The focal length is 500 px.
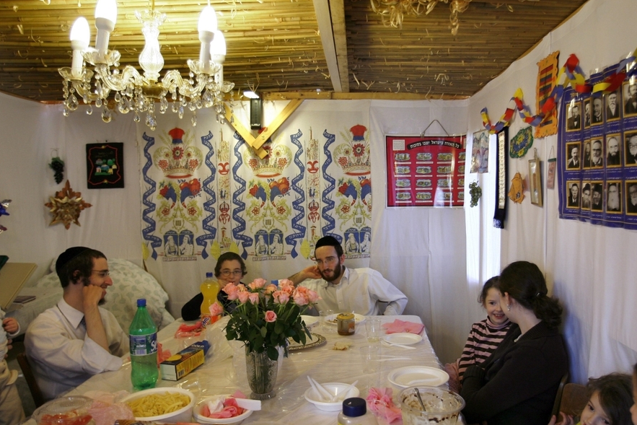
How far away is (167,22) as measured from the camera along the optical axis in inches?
103

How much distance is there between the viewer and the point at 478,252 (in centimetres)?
385

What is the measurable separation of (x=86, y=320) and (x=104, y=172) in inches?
96.8

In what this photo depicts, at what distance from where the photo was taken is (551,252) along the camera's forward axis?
248 centimetres

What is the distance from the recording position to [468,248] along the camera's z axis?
4.11m

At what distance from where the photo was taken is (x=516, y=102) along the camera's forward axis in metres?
2.95

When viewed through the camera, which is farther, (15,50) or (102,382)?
(15,50)

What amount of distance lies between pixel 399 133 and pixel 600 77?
7.63 ft

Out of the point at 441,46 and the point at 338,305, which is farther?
the point at 338,305

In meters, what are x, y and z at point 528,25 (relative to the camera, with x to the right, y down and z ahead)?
(1.05, -0.93, 2.48)

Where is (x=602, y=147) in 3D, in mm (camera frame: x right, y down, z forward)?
(1149, -262, 1969)

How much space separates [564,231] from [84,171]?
13.0ft

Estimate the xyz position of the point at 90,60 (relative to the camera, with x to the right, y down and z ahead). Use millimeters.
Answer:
(-857, -572, 1950)

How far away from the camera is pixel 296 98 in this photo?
4263mm

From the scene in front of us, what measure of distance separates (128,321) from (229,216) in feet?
3.82

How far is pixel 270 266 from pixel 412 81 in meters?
1.93

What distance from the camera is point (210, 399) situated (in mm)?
1762

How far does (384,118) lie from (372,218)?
0.86 metres

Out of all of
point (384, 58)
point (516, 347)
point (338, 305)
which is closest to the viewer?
point (516, 347)

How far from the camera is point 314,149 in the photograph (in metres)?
4.30

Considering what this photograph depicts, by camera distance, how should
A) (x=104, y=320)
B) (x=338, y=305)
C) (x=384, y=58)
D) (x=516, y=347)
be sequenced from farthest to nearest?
(x=338, y=305) > (x=384, y=58) > (x=104, y=320) > (x=516, y=347)

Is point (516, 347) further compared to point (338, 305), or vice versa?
point (338, 305)

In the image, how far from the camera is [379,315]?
135 inches
